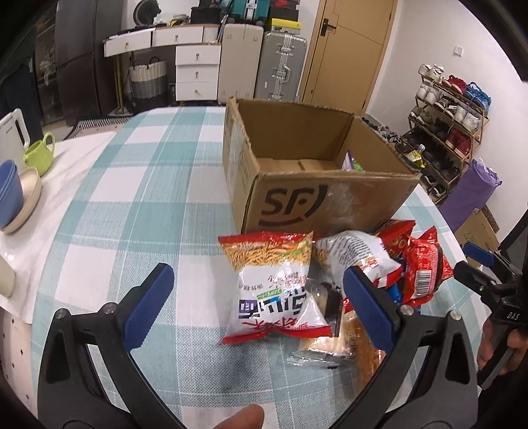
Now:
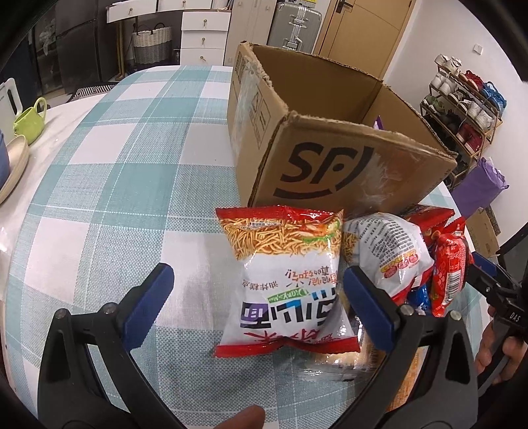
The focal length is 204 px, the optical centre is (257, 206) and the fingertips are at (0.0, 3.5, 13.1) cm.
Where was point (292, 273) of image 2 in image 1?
[272, 278]
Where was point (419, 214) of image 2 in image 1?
[387, 228]
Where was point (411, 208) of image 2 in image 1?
[384, 223]
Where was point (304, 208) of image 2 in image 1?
[283, 232]
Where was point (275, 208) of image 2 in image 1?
[260, 234]
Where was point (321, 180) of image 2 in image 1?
[291, 212]
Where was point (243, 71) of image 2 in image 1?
[232, 126]
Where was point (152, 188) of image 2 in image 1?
[166, 222]
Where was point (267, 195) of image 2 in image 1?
[254, 225]
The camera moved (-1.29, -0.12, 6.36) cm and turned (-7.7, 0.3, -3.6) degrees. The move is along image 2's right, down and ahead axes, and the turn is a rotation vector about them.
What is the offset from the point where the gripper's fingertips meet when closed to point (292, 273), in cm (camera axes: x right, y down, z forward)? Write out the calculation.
Match in image 1: (272, 278)
Lens distortion: small
Without the rotation = (272, 278) rotated by (7.7, -0.3, 3.6) degrees = (267, 249)
Shift in x = 267 − 292 = -25 px
Pixels from centre = 267 − 257 = 10 px
Depth = (focal length × move right − pixels from centre × move ahead) ÷ shift = (204 × (-1.29) − 10 × 6.36) ÷ (-25) = (-263.16 − 63.6) ÷ (-25) = -326.76 ÷ (-25) = 13.1 cm
Right of the camera ≈ 2.4 cm
Down from the camera ≈ 4.5 cm
From the fingertips = (right, down, depth) − fingertips = (2.4, 4.5, 13.1) − (0.0, 3.5, 13.1) = (2.4, 1.0, 0.0) cm
Would closing now pinch that exact spot? maybe
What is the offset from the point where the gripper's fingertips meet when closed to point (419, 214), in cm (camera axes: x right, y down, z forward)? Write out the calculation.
Match in image 1: (387, 228)
Lens distortion: too large to triangulate
Depth by eye ≈ 19.5 cm
Right of the camera ≈ 20.3 cm
Down from the camera ≈ 1.0 cm
From the fingertips = (right, down, depth) − fingertips = (20.3, 1.0, 19.5) − (0.0, 3.5, 13.1) = (20.3, -2.5, 6.4) cm
Would closing now pinch that exact spot? no
